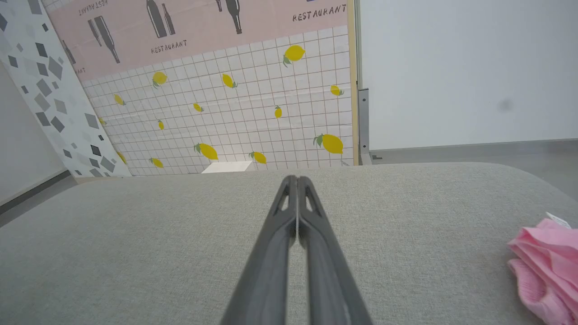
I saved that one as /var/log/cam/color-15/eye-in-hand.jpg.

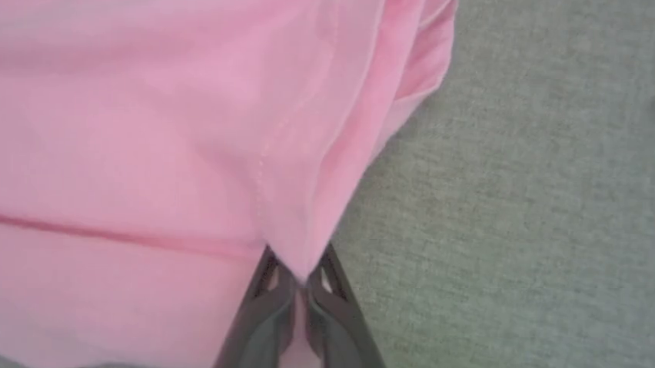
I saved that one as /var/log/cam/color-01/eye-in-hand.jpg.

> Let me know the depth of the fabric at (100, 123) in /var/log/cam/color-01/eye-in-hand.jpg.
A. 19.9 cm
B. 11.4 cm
B
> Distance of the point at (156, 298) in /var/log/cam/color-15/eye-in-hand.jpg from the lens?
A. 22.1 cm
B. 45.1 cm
A
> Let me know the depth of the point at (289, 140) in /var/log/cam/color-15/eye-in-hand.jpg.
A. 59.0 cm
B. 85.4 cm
B
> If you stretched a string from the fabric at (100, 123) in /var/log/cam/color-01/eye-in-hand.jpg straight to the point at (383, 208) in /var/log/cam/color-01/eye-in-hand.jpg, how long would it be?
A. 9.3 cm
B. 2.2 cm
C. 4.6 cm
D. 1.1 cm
A
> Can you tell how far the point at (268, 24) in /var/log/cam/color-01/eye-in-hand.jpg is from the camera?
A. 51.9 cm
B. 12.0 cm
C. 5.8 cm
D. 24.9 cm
B
